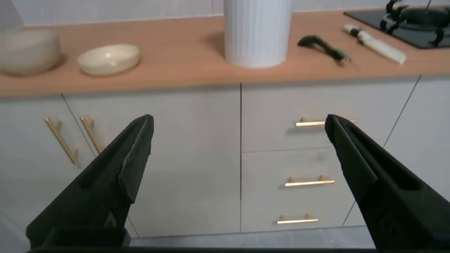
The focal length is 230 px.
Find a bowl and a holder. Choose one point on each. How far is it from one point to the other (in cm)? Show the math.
Bowl: at (28, 50), depth ~ 44.6 cm
Holder: at (257, 31), depth ~ 42.3 cm
Offset across the image ~ 44.3 cm
Depth offset = 44.6 - 42.3 = 2.3 cm
Distance = sqrt(offset across the image**2 + depth offset**2) = sqrt(44.3**2 + 2.3**2) = 44.4 cm
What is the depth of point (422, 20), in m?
0.66
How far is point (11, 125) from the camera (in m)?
0.52
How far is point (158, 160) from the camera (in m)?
0.60
